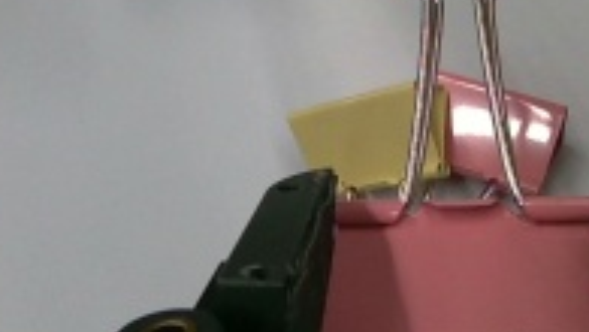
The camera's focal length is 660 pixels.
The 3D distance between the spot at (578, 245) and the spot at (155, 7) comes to 21cm.
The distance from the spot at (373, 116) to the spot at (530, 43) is 7cm.
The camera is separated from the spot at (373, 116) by 18cm.
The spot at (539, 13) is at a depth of 21cm.
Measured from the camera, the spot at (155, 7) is 26cm away.
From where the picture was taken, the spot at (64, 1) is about 28cm away.
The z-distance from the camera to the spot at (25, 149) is 24cm.
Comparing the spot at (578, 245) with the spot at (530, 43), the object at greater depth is the spot at (530, 43).
